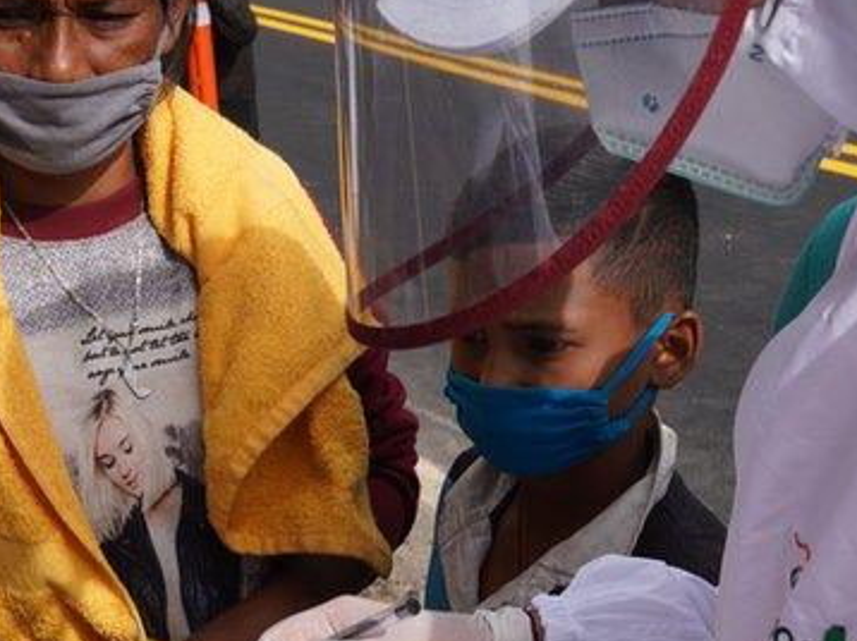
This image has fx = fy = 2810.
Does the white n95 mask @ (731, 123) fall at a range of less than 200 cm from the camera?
Yes.

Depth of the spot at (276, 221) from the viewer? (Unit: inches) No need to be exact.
60

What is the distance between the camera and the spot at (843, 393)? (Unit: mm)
1002

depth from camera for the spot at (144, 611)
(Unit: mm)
1505

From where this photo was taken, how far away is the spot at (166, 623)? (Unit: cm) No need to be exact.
151

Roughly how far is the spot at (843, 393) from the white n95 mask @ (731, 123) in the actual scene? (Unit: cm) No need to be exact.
17

